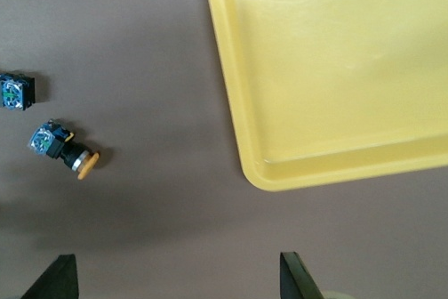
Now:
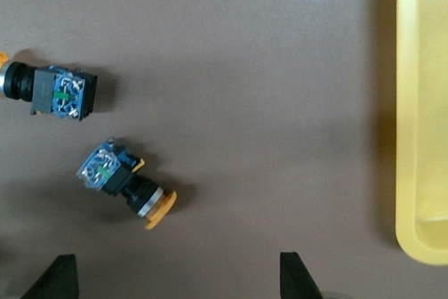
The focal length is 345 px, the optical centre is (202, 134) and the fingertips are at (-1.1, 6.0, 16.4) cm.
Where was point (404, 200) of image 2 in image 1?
[244, 150]
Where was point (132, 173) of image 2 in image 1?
[64, 143]
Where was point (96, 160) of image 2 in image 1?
[39, 136]
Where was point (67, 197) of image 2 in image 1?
[25, 161]
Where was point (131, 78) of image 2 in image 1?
[57, 78]
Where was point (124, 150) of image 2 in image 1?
[59, 127]
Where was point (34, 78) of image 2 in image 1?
out of view
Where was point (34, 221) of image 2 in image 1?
[6, 179]
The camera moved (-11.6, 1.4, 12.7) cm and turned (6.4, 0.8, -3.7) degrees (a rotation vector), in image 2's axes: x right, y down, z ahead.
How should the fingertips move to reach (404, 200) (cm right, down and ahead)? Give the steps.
Same point in image 1: (244, 150)
Lens distortion: small
With the camera's turn undone = (244, 150) rotated by (-6.4, -0.8, 3.7) degrees = (237, 191)
Shift in x = 237 - 404 = -167 px
Pixels from centre = 237 - 202 = 35 px
Depth = (focal length * move right - pixels from centre * move ahead) / shift = (345 * (-11.6) - 35 * 12.7) / (-167) = (-4002 - 444.5) / (-167) = -4446.5 / (-167) = 26.6 cm
Right of the camera ~ 15.8 cm
Down from the camera ~ 5.2 cm
Offset = (right, down, depth) - fingertips = (15.8, 5.2, 26.6) - (-1.1, 6.0, 16.4) = (16.9, -0.8, 10.2) cm
Between the fingers? no
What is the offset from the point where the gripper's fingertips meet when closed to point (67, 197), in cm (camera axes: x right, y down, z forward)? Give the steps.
Same point in image 1: (25, 161)
Lens distortion: small
With the camera's turn undone = (25, 161) rotated by (-6.4, -0.8, 3.7) degrees = (14, 189)
Shift in x = 14 - 67 = -53 px
Pixels from centre = 14 - 202 = -188 px
Depth = (focal length * move right - pixels from centre * move ahead) / shift = (345 * (-11.6) - (-188) * 12.7) / (-53) = (-4002 - (-2387.6)) / (-53) = -1614.4 / (-53) = 30.5 cm
Right of the camera ~ -12.0 cm
Down from the camera ~ 5.7 cm
Offset = (right, down, depth) - fingertips = (-12.0, 5.7, 30.5) - (-1.1, 6.0, 16.4) = (-10.9, -0.3, 14.1) cm
Between the fingers? no
